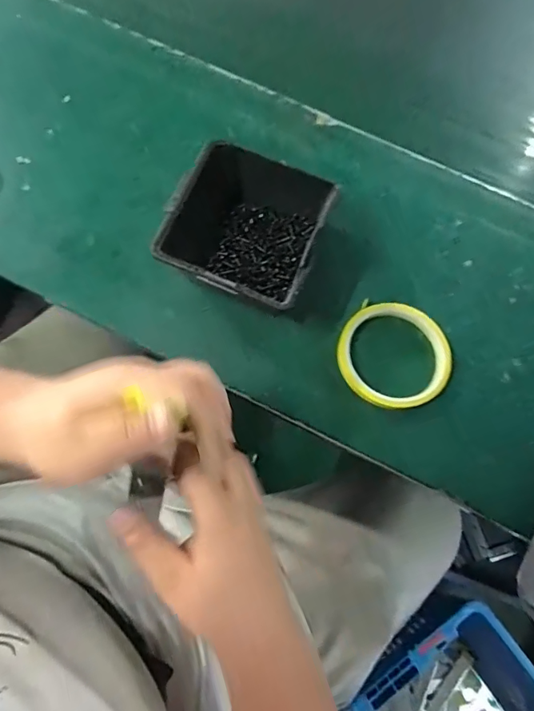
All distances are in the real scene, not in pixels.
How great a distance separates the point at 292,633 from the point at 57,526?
0.203 metres

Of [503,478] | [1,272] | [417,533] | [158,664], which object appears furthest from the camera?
[417,533]

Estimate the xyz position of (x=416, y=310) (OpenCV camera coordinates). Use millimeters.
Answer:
(128, -38, 394)

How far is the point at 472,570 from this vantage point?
40.19 inches

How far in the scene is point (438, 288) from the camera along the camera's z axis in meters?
0.423

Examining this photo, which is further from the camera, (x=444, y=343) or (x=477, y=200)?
(x=477, y=200)

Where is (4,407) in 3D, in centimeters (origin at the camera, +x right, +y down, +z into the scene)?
(-15.2, 3.0, 26.2)

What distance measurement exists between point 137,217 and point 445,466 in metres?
0.351

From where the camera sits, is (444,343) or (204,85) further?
(204,85)

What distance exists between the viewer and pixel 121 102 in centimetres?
46.6

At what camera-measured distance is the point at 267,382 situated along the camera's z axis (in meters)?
0.393

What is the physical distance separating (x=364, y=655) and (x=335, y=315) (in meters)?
0.335

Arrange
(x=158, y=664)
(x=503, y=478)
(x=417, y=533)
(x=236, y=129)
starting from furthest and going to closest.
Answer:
(x=417, y=533), (x=236, y=129), (x=503, y=478), (x=158, y=664)

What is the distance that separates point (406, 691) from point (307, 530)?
748 millimetres

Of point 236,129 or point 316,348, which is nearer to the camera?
point 316,348

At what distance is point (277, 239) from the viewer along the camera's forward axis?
16.38 inches

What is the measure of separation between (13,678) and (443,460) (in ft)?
1.061

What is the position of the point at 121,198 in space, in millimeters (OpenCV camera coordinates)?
(-137, -147, 437)

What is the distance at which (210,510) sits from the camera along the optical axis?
29.0 centimetres

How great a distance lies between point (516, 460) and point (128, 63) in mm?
521

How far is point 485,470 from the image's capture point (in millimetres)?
369

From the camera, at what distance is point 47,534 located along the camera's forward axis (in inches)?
14.04

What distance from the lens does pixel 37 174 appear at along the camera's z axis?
44.9 centimetres
